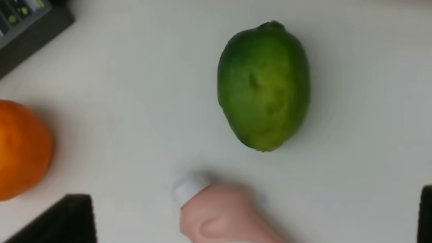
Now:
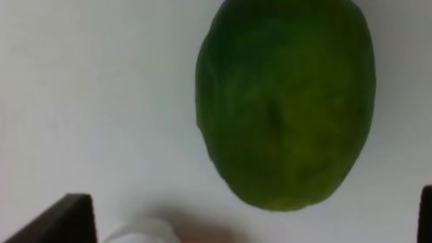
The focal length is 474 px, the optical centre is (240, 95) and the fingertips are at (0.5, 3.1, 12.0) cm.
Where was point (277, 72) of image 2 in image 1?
[252, 58]
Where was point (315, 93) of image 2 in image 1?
[271, 67]
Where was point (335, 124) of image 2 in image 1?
[283, 82]
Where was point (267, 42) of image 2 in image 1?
[247, 44]
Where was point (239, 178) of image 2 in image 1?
[239, 120]
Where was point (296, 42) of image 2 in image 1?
[262, 44]
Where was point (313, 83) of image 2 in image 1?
[270, 62]
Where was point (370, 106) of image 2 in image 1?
[306, 85]
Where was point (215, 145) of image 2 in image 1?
[226, 102]
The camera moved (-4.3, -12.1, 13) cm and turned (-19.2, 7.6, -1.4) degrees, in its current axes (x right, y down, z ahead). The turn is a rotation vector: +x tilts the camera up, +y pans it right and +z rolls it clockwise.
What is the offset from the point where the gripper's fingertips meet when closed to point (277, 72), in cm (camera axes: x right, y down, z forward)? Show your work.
In image 1: (252, 58)
Lens distortion: small
Corrected for the turn = (252, 58) rotated by (19.2, -7.6, 1.4) degrees = (190, -114)
Disparity in y = -114 - 72 = -186 px
Pixels from centre = -114 - 95 = -209 px
Depth = (focal length * move down - pixels from centre * move ahead) / disparity = (474 * (-12.1) - (-209) * 13) / (-186) = (-5735.4 - (-2717)) / (-186) = -3018.4 / (-186) = 16.2 cm
Right of the camera = (x - centre x) * depth / focal length = (277 - 240) * 16.2 / 474 = 1.3 cm
Down from the camera = (y - centre y) * depth / focal length = (72 - 95) * 16.2 / 474 = -0.8 cm
From the fingertips = (right, down, depth) - fingertips = (1.3, -0.8, 16.2) - (0.5, 3.1, 12.0) = (0.8, -3.9, 4.2) cm
Between the fingers? no
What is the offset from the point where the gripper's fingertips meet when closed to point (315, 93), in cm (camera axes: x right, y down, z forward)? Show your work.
In image 1: (271, 67)
Lens distortion: small
Corrected for the turn = (271, 67) rotated by (19.2, -7.6, 1.4) degrees = (210, -102)
Disparity in y = -102 - 93 = -195 px
Pixels from centre = -102 - 95 = -197 px
Depth = (focal length * move down - pixels from centre * move ahead) / disparity = (474 * (-12.1) - (-197) * 13) / (-195) = (-5735.4 - (-2561)) / (-195) = -3174.4 / (-195) = 16.3 cm
Right of the camera = (x - centre x) * depth / focal length = (315 - 240) * 16.3 / 474 = 2.6 cm
Down from the camera = (y - centre y) * depth / focal length = (93 - 95) * 16.3 / 474 = -0.1 cm
From the fingertips = (right, down, depth) - fingertips = (2.6, -0.1, 16.3) - (0.5, 3.1, 12.0) = (2.1, -3.2, 4.3) cm
Between the fingers? no
